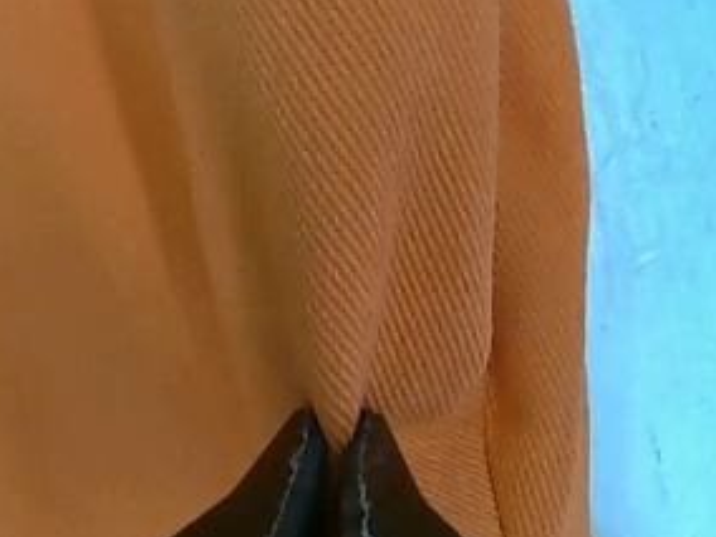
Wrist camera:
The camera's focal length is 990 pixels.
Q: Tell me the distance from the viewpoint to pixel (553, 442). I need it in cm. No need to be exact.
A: About 17 cm.
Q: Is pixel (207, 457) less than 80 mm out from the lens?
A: No.
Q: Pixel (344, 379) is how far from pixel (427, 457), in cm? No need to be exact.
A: About 3 cm.
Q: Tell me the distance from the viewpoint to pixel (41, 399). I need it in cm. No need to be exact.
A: About 18 cm.
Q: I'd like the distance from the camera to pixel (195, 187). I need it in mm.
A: About 161 mm.
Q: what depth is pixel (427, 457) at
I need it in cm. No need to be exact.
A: About 16 cm.
